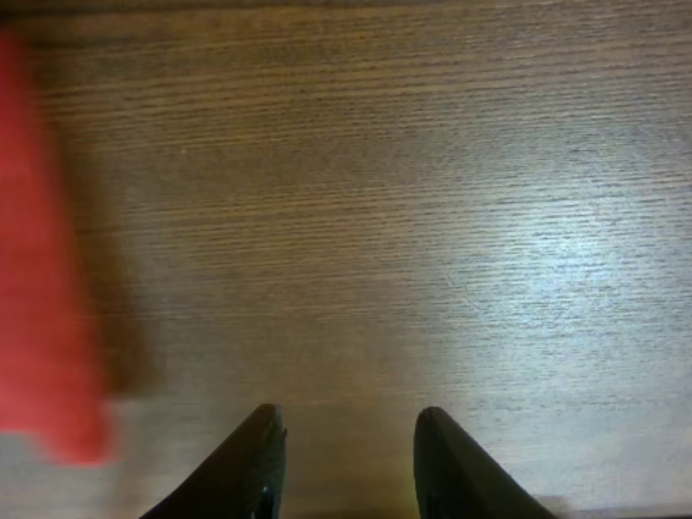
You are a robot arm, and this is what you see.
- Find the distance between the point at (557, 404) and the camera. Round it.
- around 25 cm
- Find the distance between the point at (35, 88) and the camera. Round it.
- around 16 cm
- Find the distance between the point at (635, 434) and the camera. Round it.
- around 26 cm
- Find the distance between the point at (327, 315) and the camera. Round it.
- around 21 cm
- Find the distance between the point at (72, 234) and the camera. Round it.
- around 19 cm
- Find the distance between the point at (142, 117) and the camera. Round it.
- around 17 cm
